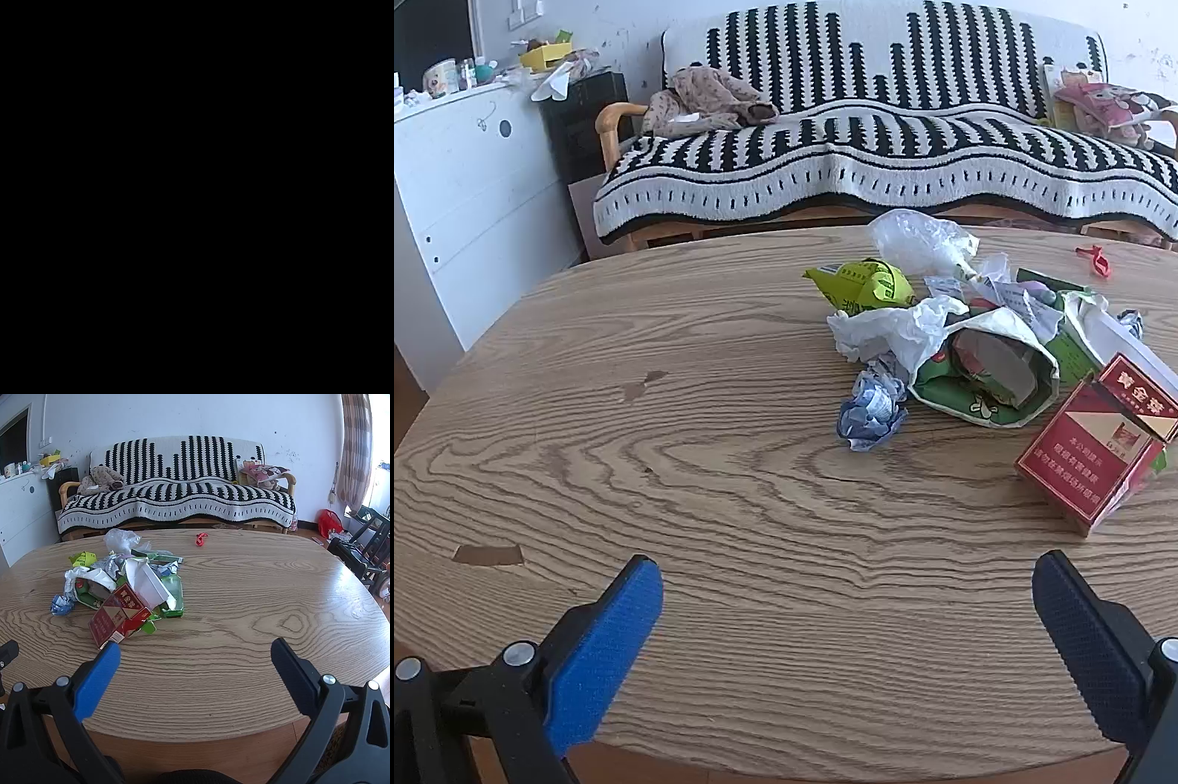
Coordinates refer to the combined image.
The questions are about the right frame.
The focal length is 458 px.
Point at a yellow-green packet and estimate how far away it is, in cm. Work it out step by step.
Pixel: (864, 285)
Edges: (820, 292), (907, 280)
Span in pixels = √((907 − 820)² + (292 − 280)²) = 88 px
True span ≈ 6.5 cm
Depth = focal length × true span ÷ span in pixels = 458 × 6.5 ÷ 88 = 33.8 cm
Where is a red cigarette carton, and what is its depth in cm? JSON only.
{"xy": [1094, 452], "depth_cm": 21.6}
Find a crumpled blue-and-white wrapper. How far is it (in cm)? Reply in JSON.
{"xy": [871, 411], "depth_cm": 24.8}
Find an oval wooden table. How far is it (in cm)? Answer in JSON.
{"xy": [707, 467], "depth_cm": 26.9}
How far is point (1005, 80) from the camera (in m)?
1.17
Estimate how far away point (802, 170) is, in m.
0.95
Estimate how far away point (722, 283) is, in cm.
43.6
